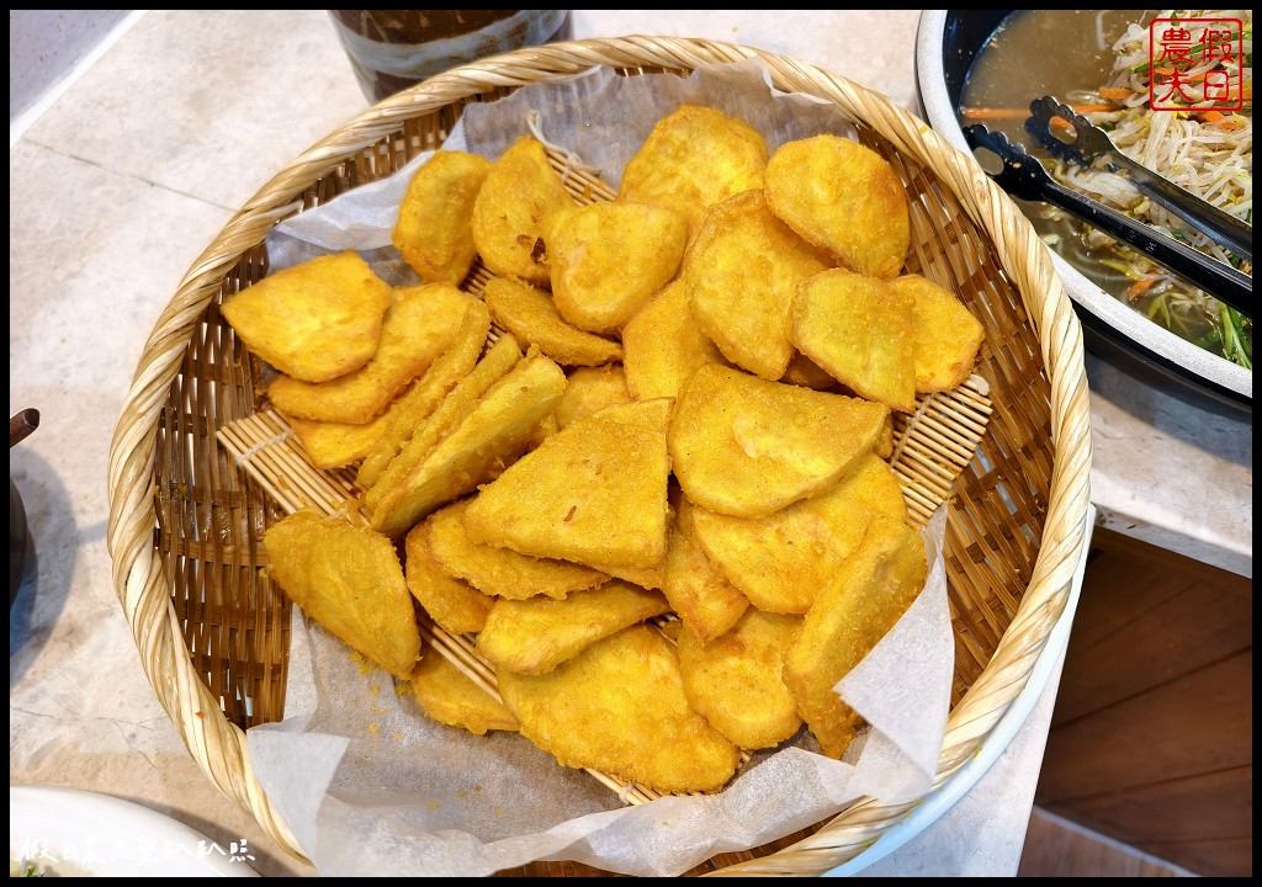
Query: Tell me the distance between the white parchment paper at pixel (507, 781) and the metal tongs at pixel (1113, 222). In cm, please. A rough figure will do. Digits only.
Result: 37
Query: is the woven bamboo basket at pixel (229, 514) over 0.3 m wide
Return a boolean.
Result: True
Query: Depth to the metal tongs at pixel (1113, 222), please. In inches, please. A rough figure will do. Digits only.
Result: 20
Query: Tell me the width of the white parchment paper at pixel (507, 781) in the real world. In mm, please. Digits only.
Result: 324
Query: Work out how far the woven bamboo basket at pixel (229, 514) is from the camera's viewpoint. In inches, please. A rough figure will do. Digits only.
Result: 21
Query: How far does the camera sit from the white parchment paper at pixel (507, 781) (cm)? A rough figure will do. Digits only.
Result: 49
